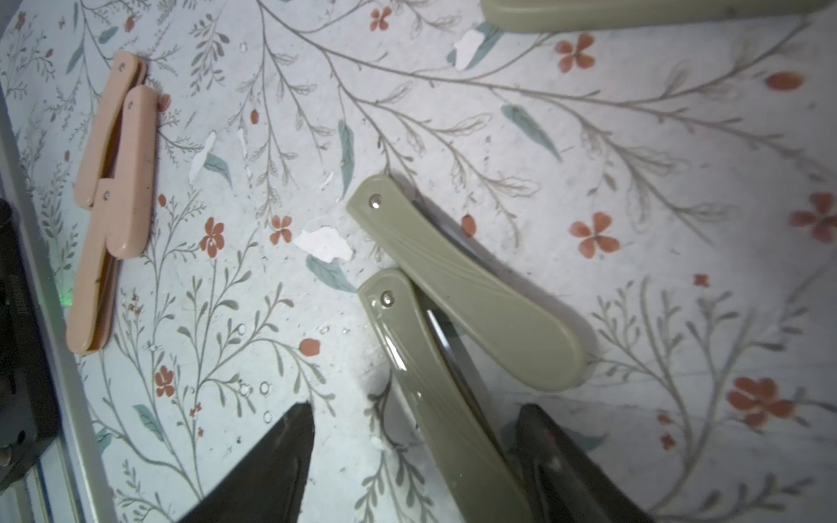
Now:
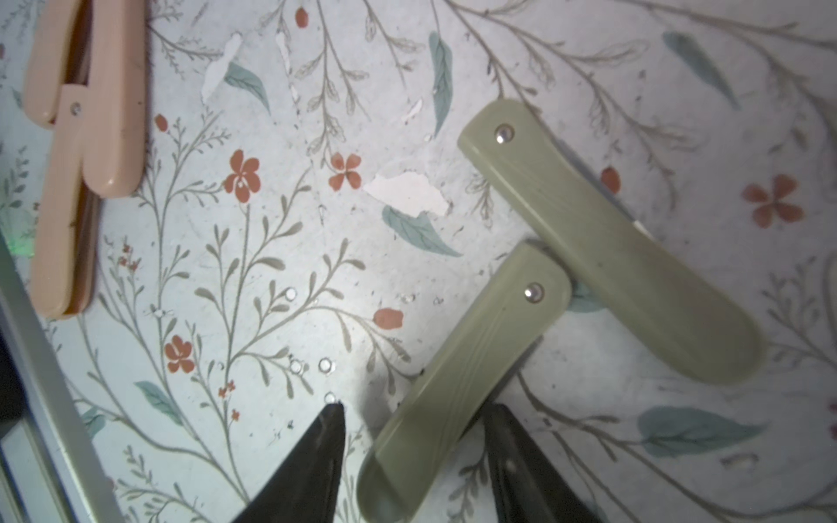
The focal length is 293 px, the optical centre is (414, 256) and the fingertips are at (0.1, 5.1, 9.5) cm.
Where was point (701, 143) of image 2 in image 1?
[535, 190]
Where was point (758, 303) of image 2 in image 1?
[589, 323]
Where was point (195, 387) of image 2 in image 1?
[174, 408]
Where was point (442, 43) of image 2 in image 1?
[347, 128]
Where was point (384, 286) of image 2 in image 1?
[307, 320]
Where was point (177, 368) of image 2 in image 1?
[162, 393]
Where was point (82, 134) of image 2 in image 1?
[108, 213]
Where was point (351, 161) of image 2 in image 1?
[285, 221]
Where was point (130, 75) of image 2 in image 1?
[142, 168]
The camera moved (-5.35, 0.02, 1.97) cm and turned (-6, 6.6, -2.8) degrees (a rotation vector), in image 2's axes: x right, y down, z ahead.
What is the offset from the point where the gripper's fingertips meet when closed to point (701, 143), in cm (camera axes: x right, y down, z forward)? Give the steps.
Match in image 1: (535, 190)
Lens distortion: small
Without the rotation = (535, 190) rotated by (6, -6.6, 2.8) degrees = (504, 165)
Parallax in x = 504 - 701 = -197 px
Pixels from centre = 504 - 414 = 90 px
Depth = (focal length · move right - pixels from centre · move ahead) / parallax = (293 · (-5.35) - 90 · 1.97) / (-197) = (-1567.55 - 177.3) / (-197) = -1744.85 / (-197) = 8.9 cm
Right of the camera ≈ 8.7 cm
Down from the camera ≈ -3.2 cm
From the fingertips = (right, down, depth) - fingertips = (8.7, -3.2, 8.9) - (0.1, 5.1, 9.5) = (8.6, -8.3, -0.6) cm
Between the fingers? no
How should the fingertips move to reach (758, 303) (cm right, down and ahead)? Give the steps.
Match in image 1: (589, 323)
Lens distortion: small
Without the rotation = (589, 323) rotated by (6, -6.6, 2.8) degrees = (541, 295)
Parallax in x = 541 - 758 = -217 px
Pixels from centre = 541 - 414 = 127 px
Depth = (focal length · move right - pixels from centre · move ahead) / parallax = (293 · (-5.35) - 127 · 1.97) / (-217) = (-1567.55 - 250.19) / (-217) = -1817.74 / (-217) = 8.4 cm
Right of the camera = (x - centre x) · depth / focal length = (758 - 414) · 8.4 / 293 = 9.9 cm
Down from the camera = (y - centre y) · depth / focal length = (303 - 256) · 8.4 / 293 = 1.3 cm
From the fingertips = (right, down, depth) - fingertips = (9.9, 1.3, 8.4) - (0.1, 5.1, 9.5) = (9.8, -3.8, -1.1) cm
Between the fingers? no
